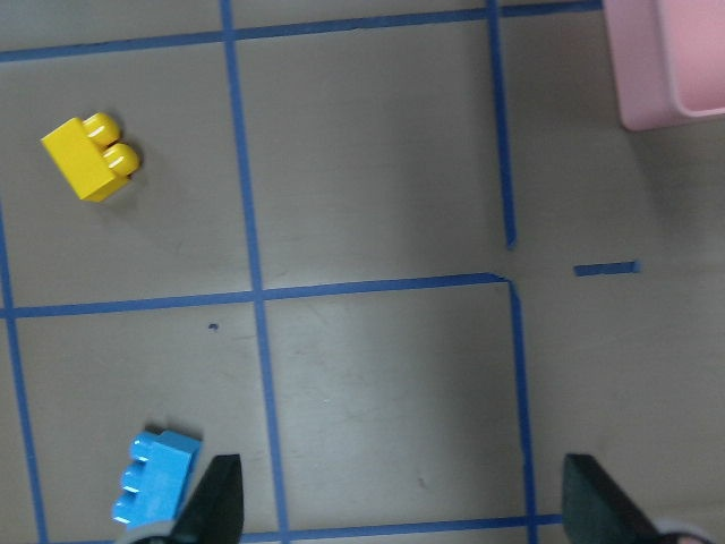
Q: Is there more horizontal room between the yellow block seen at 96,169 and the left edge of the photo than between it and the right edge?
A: No.
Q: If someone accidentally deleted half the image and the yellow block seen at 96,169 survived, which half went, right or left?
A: Right.
